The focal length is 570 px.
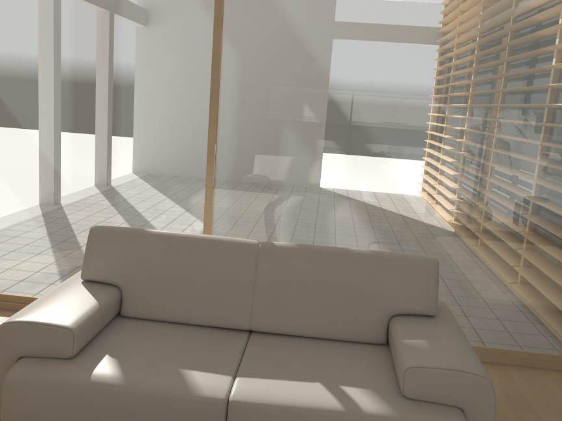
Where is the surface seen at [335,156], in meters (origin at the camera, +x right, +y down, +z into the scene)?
(0.33, -0.33, 3.54)

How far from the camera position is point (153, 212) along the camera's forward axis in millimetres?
3734

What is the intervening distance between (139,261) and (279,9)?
1704 mm

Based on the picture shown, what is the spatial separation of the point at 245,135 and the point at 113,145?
866mm

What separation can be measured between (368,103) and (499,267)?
4.27ft

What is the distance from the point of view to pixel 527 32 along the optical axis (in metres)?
3.32

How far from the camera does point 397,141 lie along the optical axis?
350 cm

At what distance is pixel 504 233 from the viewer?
3540 mm

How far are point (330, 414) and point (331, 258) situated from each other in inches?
33.4

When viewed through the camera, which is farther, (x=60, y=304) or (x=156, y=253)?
(x=156, y=253)

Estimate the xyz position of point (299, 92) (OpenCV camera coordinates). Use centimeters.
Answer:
(11, -72, 349)

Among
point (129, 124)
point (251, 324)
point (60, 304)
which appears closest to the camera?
point (60, 304)

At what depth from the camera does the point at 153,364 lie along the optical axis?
238 centimetres

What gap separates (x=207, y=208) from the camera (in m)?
3.67

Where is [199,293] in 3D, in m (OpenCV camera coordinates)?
(-0.40, 0.41, 2.81)

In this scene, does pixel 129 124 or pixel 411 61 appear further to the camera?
pixel 129 124

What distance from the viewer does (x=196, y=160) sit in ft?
12.0

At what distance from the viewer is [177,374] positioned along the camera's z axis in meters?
2.33

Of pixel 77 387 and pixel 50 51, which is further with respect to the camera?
pixel 50 51

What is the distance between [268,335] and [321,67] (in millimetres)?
1641

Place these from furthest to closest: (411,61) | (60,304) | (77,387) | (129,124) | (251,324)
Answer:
(129,124), (411,61), (251,324), (60,304), (77,387)

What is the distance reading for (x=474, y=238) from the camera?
356 centimetres

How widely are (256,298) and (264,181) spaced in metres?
1.02
